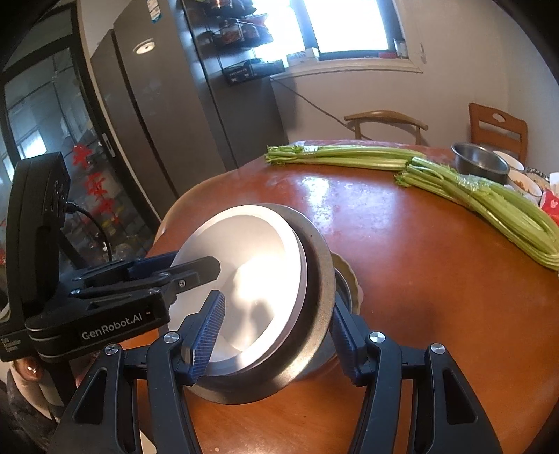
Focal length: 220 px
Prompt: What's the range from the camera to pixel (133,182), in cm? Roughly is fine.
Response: Pixel (133,182) sits about 134 centimeters away.

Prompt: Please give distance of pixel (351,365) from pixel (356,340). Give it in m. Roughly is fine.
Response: ~0.01 meters

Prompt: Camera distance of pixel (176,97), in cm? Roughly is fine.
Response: 71 centimeters from the camera.

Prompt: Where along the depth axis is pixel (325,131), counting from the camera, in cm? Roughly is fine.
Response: The depth is 123 centimeters.

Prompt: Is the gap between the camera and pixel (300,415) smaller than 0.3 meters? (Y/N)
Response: Y.

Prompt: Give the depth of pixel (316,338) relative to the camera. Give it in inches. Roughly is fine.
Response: 3 inches, roughly.

